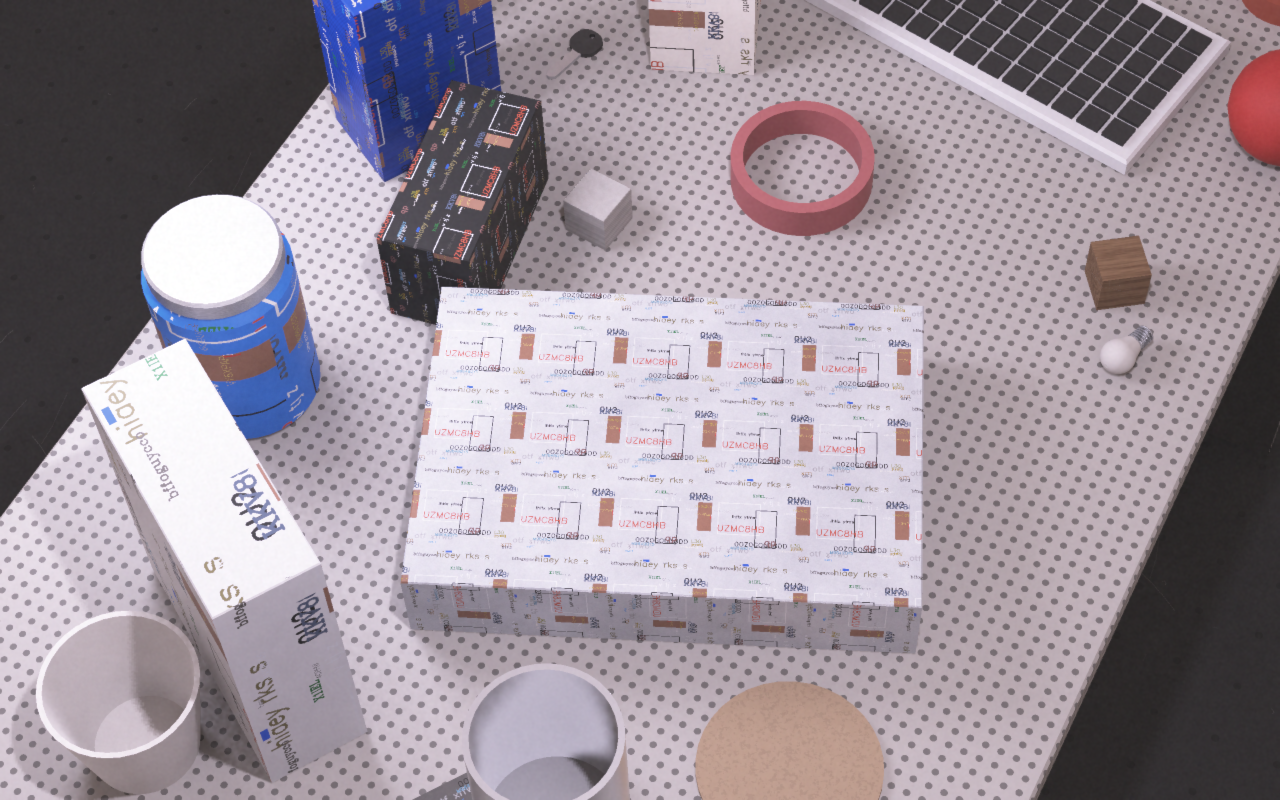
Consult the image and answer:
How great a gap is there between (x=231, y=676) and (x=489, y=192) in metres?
0.368

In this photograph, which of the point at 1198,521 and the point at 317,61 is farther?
the point at 317,61

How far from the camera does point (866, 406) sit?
1410mm

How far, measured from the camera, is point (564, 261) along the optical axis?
5.061ft

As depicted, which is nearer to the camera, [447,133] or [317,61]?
[447,133]

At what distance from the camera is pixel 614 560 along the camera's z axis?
1.358m

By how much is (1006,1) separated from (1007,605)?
17.70 inches

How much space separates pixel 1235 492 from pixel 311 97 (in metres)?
1.031

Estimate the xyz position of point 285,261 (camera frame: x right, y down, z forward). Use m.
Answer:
(-0.203, -0.079, 1.395)

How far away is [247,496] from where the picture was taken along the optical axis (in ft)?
4.028

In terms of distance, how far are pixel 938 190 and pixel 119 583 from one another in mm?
569

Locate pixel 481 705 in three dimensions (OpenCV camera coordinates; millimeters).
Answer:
(-69, 133, 1058)

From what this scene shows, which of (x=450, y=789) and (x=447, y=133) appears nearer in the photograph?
(x=450, y=789)

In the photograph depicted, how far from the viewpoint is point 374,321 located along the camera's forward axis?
1521 millimetres

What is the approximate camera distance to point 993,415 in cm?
147.0

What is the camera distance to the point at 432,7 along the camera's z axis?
1.483m

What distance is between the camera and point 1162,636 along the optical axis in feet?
7.195
